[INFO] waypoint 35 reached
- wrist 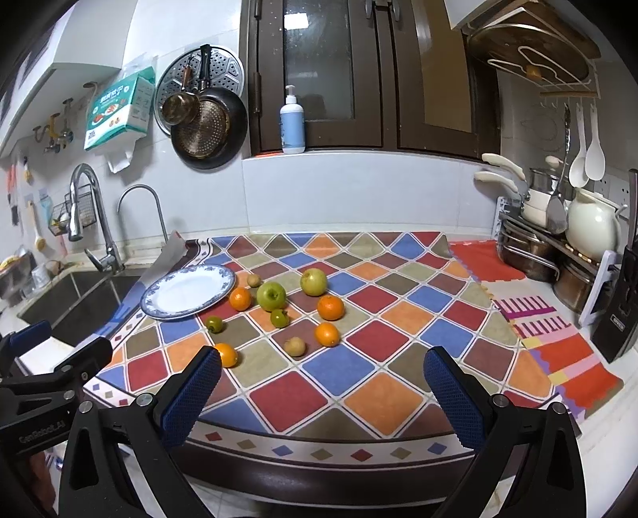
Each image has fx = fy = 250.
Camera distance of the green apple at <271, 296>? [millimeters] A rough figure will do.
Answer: 388 mm
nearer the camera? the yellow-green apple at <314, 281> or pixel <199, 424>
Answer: pixel <199, 424>
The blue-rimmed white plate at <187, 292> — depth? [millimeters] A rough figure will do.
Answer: 462 mm
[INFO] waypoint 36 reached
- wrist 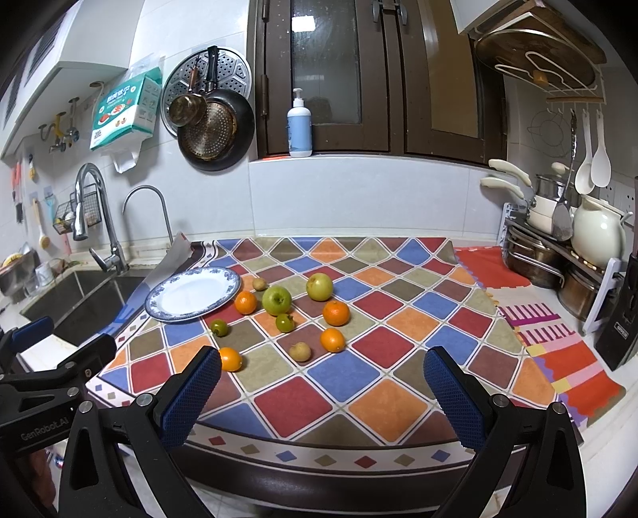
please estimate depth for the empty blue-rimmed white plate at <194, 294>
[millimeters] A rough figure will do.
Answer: 466 mm
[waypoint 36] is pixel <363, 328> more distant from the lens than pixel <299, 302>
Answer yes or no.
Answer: no
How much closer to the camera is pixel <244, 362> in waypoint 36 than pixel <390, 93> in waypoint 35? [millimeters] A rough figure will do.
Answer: 209 mm
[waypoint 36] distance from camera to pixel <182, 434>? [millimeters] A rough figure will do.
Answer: 64 mm
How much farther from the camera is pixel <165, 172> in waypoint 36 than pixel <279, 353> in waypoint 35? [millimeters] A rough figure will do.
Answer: 254 mm
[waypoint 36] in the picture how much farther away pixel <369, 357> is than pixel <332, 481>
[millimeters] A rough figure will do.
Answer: 152 mm
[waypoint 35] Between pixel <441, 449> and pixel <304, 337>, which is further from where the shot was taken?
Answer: pixel <304, 337>
